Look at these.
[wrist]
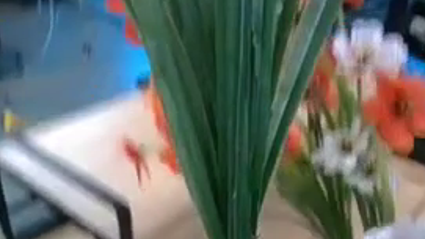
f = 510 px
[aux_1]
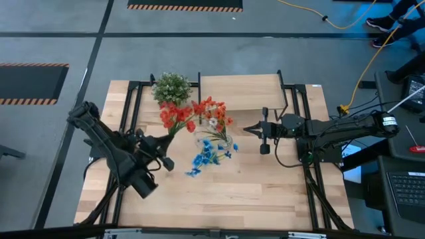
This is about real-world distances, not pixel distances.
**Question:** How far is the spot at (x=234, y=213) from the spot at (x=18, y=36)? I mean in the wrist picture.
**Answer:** 151.7 inches

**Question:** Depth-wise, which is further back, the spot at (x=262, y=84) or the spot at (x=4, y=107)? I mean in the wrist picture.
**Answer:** the spot at (x=4, y=107)

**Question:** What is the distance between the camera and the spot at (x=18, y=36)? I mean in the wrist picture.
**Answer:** 142.9 inches

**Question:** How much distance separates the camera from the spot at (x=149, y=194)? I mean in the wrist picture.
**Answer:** 15.7 inches

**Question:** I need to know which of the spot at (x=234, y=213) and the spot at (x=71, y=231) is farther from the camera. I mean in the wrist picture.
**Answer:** the spot at (x=71, y=231)

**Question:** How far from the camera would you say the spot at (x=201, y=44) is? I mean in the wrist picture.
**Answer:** 3.4 inches

